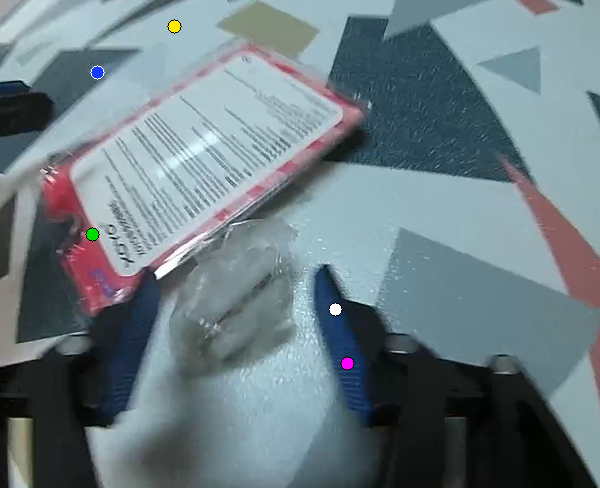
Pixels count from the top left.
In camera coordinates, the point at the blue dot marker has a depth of 0.233 metres.
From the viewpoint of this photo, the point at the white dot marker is 0.105 metres away.
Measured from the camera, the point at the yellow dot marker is 0.250 metres away.
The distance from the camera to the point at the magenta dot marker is 0.091 metres.
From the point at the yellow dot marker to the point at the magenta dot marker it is 0.286 metres.
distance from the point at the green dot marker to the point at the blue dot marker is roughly 0.170 metres
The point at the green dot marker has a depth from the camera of 0.149 metres.
